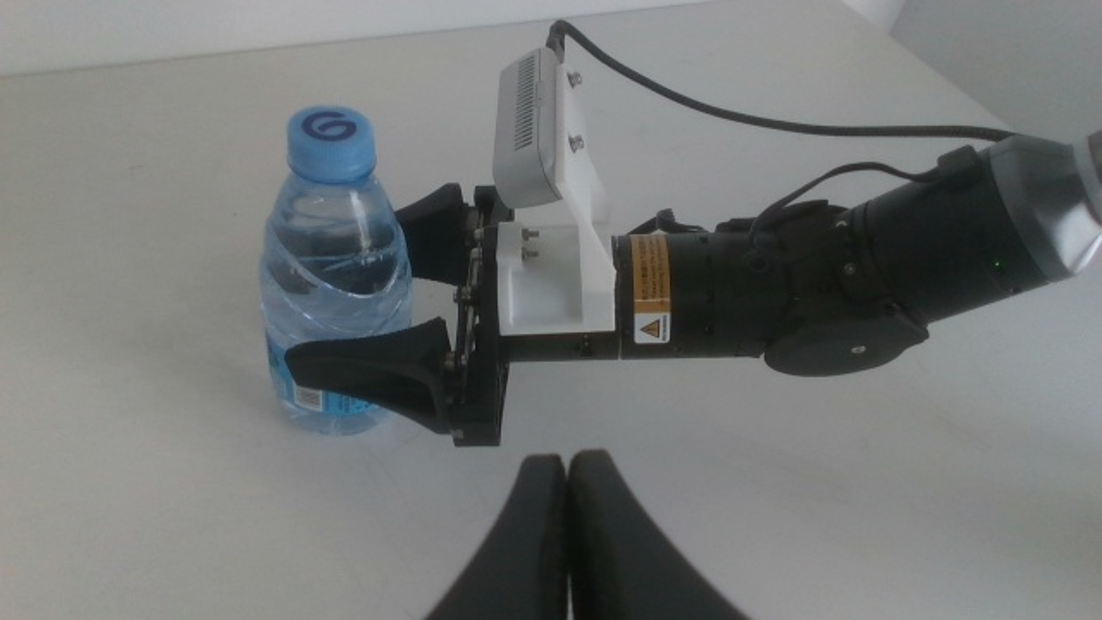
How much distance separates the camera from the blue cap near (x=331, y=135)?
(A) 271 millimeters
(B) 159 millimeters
(A)
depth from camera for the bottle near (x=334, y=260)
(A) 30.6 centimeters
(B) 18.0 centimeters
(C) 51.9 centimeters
(A)
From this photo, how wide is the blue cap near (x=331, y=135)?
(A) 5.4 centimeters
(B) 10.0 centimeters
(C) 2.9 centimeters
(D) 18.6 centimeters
(C)
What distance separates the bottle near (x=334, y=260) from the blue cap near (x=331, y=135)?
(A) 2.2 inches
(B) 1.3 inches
(A)
